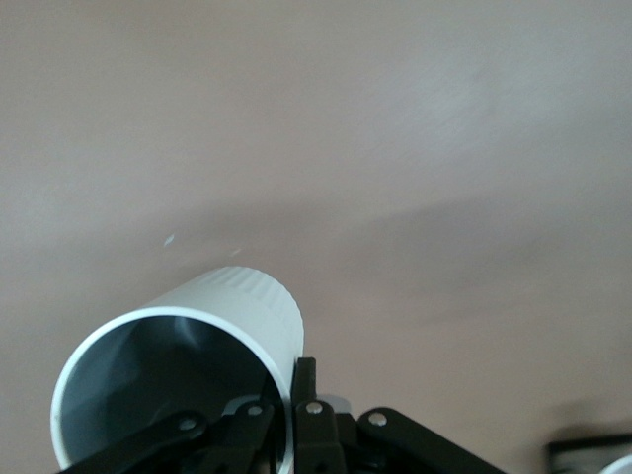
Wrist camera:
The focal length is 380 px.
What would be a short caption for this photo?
Robot gripper holding a white cylindrical container
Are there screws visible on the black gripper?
Yes, there are.
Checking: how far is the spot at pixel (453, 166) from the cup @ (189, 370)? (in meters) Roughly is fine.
roughly 0.27 metres
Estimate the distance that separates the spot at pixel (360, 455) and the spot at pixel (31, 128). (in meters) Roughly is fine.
roughly 0.40 metres
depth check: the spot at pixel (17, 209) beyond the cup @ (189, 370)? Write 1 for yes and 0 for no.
1
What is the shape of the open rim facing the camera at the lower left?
The rim is round.
